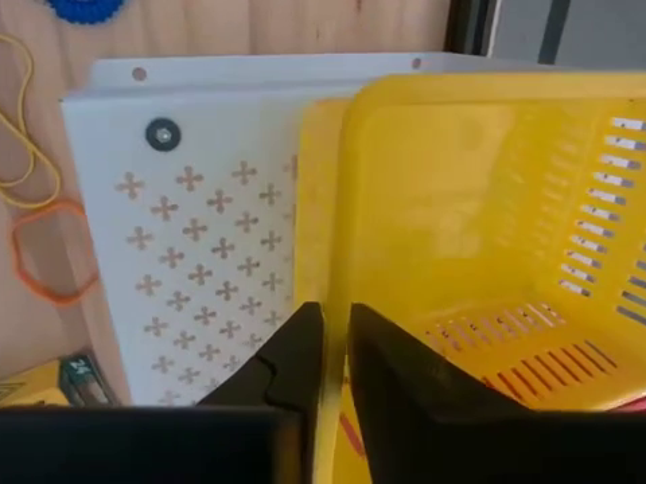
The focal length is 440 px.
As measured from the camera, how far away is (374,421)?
0.083 meters

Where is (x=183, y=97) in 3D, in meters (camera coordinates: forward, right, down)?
(0.112, -0.036, -0.038)

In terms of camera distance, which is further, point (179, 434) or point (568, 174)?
point (568, 174)

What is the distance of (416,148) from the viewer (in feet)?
0.515

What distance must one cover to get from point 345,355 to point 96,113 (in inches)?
3.30

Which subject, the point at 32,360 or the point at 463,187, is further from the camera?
the point at 32,360

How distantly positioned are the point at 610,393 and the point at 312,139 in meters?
0.143

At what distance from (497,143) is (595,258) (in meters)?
0.066

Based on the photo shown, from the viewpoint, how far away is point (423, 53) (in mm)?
283

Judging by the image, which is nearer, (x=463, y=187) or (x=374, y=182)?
(x=374, y=182)

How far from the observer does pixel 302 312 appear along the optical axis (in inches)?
3.80

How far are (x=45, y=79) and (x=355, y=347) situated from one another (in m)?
0.211

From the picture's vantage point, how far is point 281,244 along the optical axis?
0.142 metres

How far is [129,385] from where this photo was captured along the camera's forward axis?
14.3 cm

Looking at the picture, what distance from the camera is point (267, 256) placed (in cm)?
14.2

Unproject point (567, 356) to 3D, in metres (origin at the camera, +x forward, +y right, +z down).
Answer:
(0.176, 0.096, 0.045)

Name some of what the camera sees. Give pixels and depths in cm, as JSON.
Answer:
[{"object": "yellow basket", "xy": [518, 229], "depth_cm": 19.5}]

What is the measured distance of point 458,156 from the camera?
6.59 inches
